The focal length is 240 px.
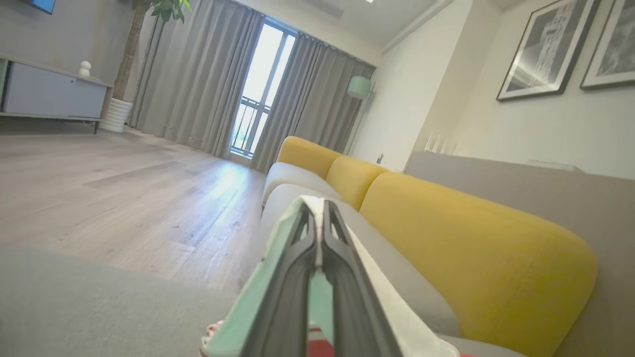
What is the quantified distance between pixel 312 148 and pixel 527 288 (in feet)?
7.761

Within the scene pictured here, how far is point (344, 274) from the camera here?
0.240 ft

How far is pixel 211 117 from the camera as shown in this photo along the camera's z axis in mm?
3327

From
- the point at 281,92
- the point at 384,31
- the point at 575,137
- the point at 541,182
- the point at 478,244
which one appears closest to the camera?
the point at 478,244

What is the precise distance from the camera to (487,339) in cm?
64.0

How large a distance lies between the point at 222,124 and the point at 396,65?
7.826 ft

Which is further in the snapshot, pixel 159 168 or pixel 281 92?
pixel 281 92

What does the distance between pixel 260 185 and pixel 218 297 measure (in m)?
2.468

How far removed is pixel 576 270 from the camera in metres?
0.609

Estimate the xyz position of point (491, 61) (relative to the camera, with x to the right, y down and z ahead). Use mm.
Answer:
(1284, -948, 1736)

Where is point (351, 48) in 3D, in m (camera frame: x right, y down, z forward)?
(0.477, -1.984, 3.371)

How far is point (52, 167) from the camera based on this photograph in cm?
129.7

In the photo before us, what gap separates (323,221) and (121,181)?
1867 millimetres

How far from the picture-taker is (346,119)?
11.978 ft

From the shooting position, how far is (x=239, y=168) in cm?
322.2

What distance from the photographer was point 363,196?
1746 millimetres

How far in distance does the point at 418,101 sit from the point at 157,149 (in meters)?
2.652

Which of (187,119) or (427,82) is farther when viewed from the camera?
(187,119)

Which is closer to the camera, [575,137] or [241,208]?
[575,137]

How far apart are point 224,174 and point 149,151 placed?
746mm

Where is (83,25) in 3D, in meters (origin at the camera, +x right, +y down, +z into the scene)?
(-2.093, -1.474, 2.013)

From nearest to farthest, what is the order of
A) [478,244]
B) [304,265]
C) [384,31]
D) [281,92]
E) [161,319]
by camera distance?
[304,265]
[161,319]
[478,244]
[384,31]
[281,92]

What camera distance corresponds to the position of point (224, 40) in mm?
3179
